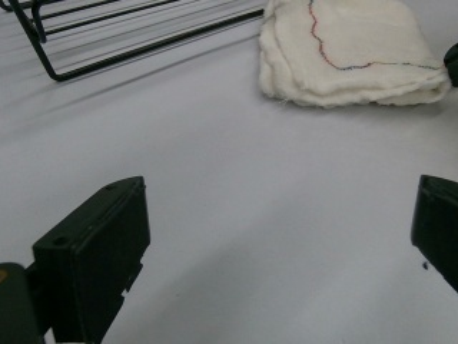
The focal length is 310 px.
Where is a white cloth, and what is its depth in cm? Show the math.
Pixel: (345, 55)
Opposite edges: (261, 53), (431, 53)
Apparent span = 431 - 261 = 170 px
Actual span ≈ 13.3 cm
Distance from the camera = focal length · actual span / apparent span = 310 · 13.3 / 170 = 24.3 cm
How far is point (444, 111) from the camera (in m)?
0.226
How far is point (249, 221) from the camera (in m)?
0.158
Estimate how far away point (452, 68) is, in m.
0.204
